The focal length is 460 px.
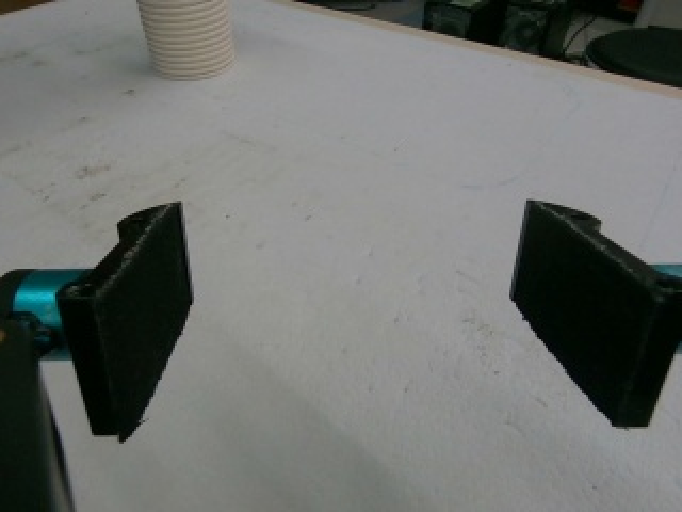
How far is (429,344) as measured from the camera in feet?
0.64

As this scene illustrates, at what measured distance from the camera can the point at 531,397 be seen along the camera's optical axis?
178 mm

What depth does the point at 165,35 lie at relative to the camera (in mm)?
360

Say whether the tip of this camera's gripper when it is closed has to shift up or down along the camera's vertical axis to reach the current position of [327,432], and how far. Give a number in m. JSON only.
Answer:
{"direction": "down", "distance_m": 0.057}

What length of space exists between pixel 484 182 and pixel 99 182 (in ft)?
0.77

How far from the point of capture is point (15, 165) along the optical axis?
288 mm

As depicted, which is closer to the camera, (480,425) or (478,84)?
(480,425)

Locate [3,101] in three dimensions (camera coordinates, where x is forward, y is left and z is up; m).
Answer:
(0.356, 0.272, 0.125)

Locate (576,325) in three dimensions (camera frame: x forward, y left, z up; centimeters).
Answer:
(9.3, -4.6, -1.4)

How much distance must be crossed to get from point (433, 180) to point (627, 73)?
0.88 metres

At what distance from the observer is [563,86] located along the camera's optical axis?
1.213 feet

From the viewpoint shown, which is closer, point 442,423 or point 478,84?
point 442,423

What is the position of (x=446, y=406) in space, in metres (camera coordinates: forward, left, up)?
(0.174, -0.039, -0.056)

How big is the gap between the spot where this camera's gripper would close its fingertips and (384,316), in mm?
95

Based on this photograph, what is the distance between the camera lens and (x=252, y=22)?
1.606 ft

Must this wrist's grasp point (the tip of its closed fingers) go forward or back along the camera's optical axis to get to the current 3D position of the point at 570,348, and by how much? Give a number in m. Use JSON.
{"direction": "back", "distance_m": 0.018}

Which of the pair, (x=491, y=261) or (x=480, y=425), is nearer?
(x=480, y=425)

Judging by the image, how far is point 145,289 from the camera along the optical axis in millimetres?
86

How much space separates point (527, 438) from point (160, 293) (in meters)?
0.14

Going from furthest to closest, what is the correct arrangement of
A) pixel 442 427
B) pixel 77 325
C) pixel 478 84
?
pixel 478 84
pixel 442 427
pixel 77 325

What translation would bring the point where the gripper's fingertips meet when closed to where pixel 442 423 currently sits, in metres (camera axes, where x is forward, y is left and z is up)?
(0.057, -0.034, -0.054)

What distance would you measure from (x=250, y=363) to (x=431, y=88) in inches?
10.86

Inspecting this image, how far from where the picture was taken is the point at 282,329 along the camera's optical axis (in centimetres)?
19.8

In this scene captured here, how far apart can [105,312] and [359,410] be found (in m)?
0.12

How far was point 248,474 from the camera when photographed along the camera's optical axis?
0.15m

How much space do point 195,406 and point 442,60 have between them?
0.36m

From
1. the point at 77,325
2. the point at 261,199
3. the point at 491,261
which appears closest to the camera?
the point at 77,325
